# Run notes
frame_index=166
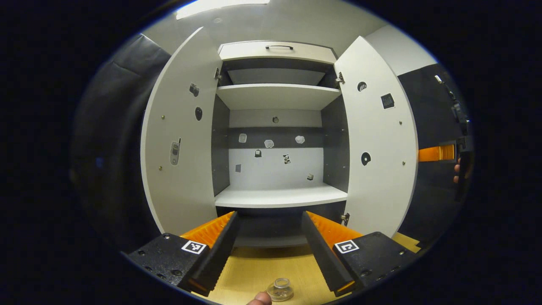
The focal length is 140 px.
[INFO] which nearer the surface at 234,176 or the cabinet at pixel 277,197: The cabinet at pixel 277,197
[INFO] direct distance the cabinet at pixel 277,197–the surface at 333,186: 0.28 m
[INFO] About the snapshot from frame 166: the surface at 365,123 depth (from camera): 0.31 m
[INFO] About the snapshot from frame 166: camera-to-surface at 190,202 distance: 0.25 m
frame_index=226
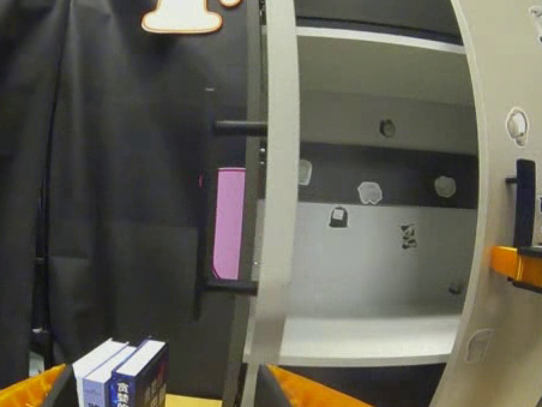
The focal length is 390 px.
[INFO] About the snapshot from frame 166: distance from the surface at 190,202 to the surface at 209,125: 0.26 m
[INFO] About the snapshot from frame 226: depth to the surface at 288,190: 0.17 m
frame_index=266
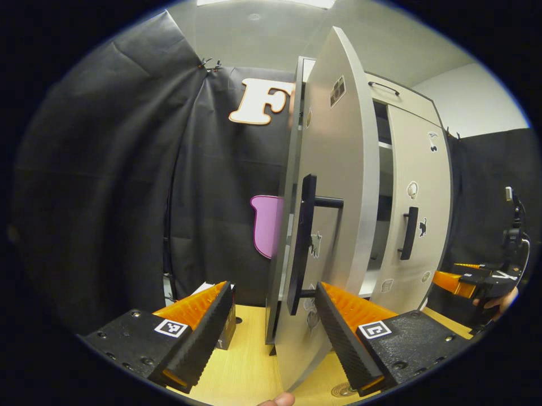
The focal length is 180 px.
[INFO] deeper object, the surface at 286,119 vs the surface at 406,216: The surface at 286,119
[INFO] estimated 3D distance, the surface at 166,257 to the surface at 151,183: 0.33 m
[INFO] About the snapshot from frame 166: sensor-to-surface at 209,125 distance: 0.38 m
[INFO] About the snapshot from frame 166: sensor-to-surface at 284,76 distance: 0.58 m
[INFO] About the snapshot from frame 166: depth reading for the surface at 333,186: 0.55 m
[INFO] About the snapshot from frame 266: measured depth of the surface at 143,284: 0.47 m
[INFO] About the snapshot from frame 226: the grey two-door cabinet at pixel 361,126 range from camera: 0.71 m
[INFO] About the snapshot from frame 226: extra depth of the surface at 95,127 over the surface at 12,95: 0.16 m
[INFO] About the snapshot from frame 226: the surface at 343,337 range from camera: 0.51 m
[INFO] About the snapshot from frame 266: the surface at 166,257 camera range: 0.60 m
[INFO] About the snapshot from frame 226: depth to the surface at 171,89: 0.73 m
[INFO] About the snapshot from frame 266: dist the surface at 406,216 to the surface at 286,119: 0.60 m
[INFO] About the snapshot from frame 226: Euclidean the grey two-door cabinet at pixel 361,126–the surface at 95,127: 0.53 m
